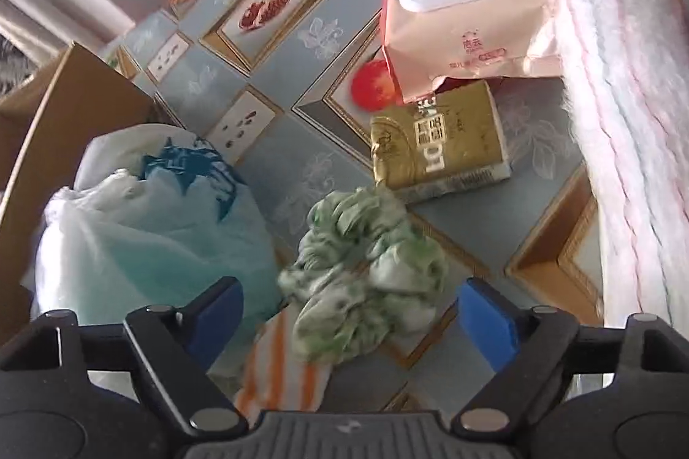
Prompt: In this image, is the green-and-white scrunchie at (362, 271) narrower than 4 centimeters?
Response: no

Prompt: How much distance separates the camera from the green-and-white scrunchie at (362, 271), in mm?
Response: Looks like 223 millimeters.

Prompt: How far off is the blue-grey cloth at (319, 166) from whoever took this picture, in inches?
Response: 12.3 inches or so.

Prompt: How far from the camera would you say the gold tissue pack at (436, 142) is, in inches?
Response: Roughly 9.6 inches.

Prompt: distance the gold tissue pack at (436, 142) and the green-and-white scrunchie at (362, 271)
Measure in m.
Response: Close to 0.079 meters.

